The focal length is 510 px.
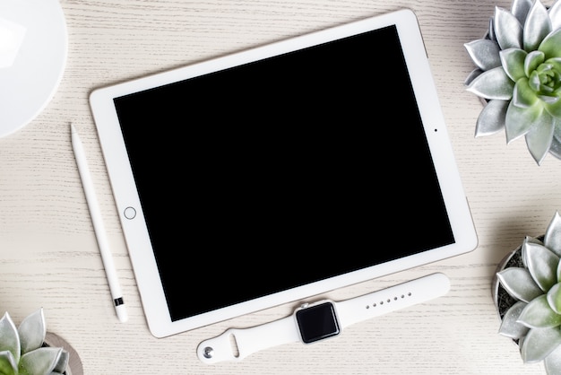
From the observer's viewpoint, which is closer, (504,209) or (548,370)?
(548,370)

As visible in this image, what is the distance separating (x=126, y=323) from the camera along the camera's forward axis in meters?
0.58

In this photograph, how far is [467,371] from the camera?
60cm

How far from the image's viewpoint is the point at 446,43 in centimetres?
59

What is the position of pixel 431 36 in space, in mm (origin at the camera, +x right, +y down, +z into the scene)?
(175, -175, 587)

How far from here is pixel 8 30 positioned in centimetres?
50

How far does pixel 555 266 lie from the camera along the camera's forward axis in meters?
0.49

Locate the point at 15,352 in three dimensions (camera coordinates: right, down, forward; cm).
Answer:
(-24, 15, 47)

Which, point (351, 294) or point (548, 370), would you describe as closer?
point (548, 370)

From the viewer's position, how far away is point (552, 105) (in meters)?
0.50

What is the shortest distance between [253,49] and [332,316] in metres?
0.32

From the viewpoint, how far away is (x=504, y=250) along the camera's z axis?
0.60 metres

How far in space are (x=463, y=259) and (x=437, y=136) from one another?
0.48ft

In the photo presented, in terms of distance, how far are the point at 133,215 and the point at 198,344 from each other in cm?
17

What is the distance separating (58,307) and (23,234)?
0.09 meters

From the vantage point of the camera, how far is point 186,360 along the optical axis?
58cm

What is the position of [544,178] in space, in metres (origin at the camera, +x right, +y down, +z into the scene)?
(0.31, -0.01, 0.60)

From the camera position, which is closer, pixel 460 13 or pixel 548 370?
pixel 548 370

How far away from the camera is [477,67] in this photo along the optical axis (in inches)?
21.7

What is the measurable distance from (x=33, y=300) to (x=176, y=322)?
0.53 feet

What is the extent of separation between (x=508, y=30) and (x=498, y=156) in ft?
0.53
